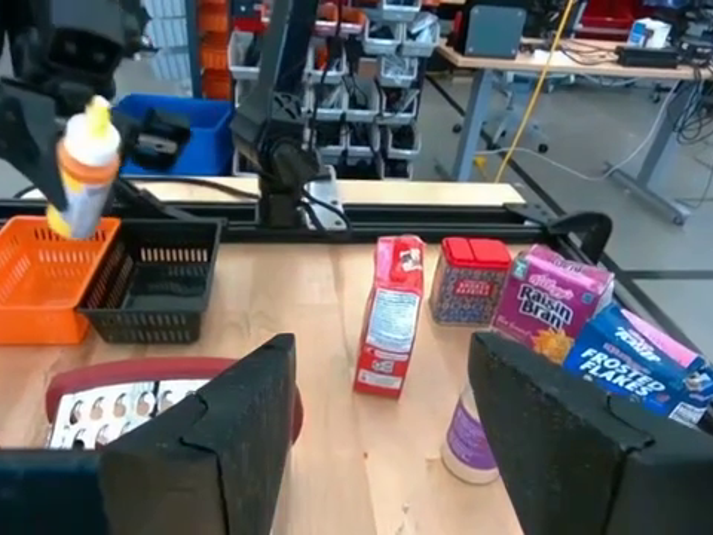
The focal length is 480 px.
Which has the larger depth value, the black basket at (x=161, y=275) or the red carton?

The black basket.

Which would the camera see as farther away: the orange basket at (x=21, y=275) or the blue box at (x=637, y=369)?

The orange basket.

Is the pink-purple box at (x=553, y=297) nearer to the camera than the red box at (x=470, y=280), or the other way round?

The pink-purple box.

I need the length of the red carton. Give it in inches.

Approximately 5.6 inches.

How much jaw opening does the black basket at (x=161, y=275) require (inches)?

Approximately 4.7 inches.

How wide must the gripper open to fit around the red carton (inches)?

Approximately 1.6 inches.

